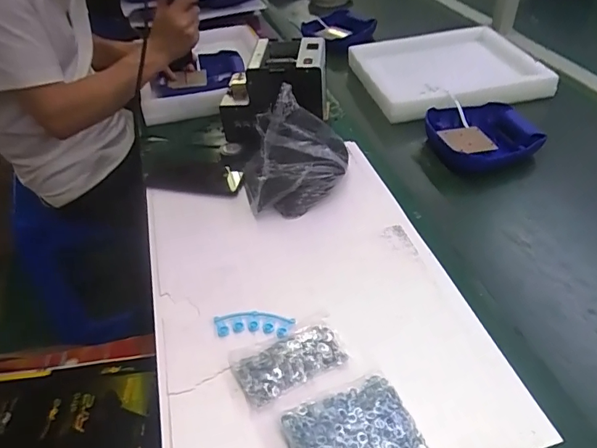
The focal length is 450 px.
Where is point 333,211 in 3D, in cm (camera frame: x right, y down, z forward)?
(5.3, -1.9, 68.3)

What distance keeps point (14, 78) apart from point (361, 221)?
631 millimetres

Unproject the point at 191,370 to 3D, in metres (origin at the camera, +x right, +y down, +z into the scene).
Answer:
(-0.122, 0.167, 0.517)

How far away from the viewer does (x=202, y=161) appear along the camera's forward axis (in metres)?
0.86

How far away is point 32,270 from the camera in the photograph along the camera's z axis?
1.71 m

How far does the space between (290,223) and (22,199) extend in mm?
1158

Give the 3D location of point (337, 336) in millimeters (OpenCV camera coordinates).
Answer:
(45, 131, 531)

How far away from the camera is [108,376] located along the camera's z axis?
92.4 centimetres

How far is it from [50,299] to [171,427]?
1.53 m

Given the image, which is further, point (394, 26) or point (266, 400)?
point (394, 26)

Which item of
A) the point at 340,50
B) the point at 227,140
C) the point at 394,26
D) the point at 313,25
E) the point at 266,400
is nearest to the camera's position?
the point at 266,400

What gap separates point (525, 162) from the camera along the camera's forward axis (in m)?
0.72

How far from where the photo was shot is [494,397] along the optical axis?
0.47 m

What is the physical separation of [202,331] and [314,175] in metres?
0.28

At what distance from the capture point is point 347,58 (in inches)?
42.07

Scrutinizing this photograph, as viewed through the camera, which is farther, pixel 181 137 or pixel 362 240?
pixel 181 137

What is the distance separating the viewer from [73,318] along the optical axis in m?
1.79

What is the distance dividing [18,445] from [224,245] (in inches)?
23.23

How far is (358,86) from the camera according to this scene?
1105 mm

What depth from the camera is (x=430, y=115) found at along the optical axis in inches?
32.41

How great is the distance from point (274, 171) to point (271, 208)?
0.06 metres

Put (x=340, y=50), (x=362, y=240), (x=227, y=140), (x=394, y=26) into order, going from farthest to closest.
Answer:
(x=394, y=26)
(x=340, y=50)
(x=227, y=140)
(x=362, y=240)

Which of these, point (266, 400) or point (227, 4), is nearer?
point (266, 400)
